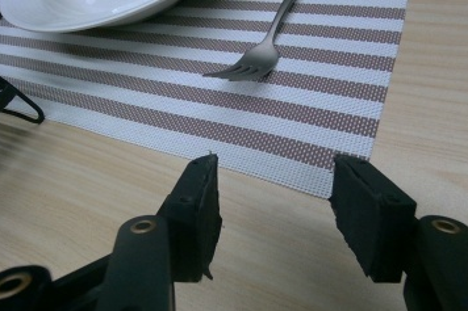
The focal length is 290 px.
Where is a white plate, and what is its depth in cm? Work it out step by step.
Pixel: (38, 16)
Edges: (4, 16), (149, 16)
Span in pixels = 149 - 4 = 145 px
Actual span ≈ 10.4 cm
Distance = focal length * actual span / span in pixels = 290 * 10.4 / 145 = 20.8 cm
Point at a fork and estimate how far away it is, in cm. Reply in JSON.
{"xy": [258, 62], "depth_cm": 17.7}
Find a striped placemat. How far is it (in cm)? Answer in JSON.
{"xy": [115, 82], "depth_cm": 20.1}
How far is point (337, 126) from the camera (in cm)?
14.6
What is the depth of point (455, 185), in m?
0.121
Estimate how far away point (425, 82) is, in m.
0.150
